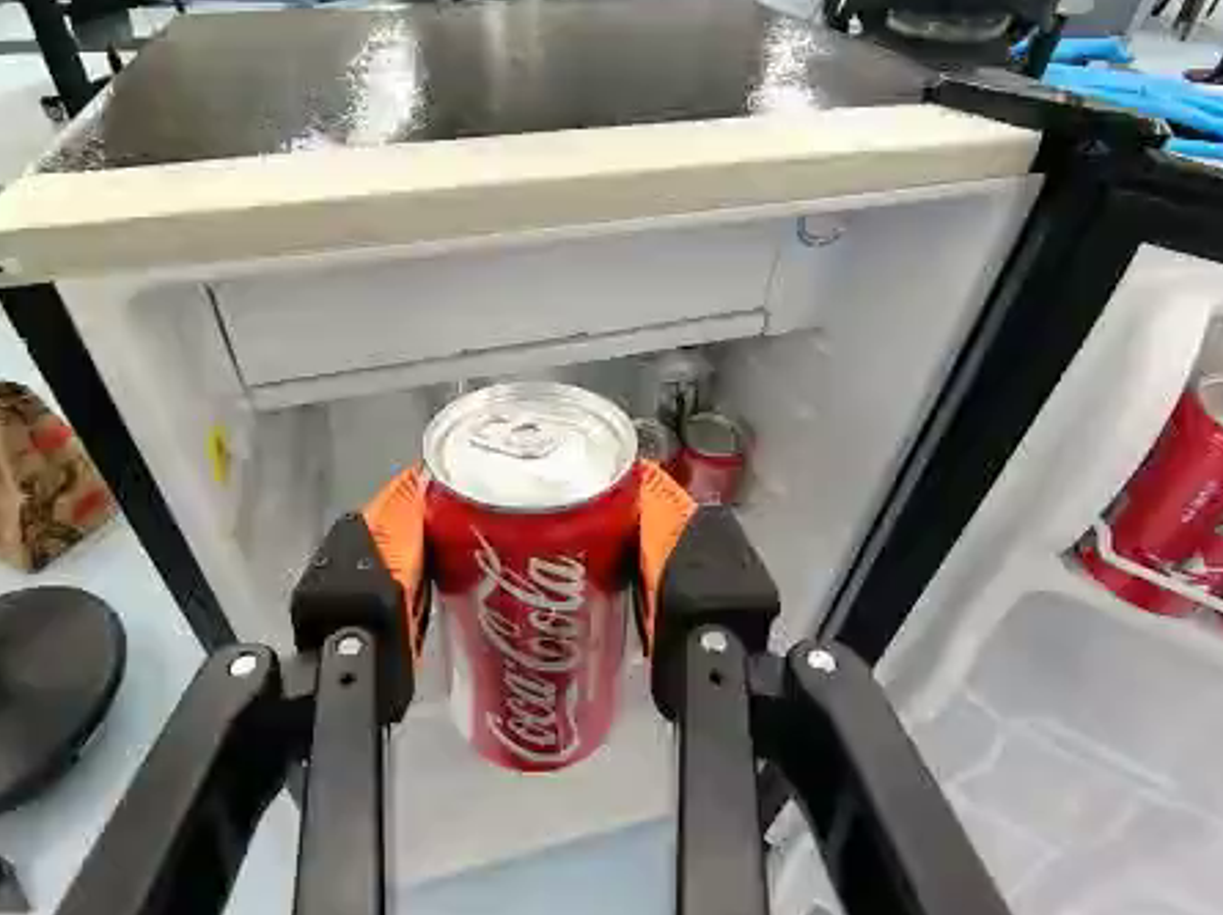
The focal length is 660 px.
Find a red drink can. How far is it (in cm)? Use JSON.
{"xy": [534, 473], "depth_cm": 14.5}
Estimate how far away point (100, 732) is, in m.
0.836
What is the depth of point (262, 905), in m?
0.697
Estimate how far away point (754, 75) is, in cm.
36.5
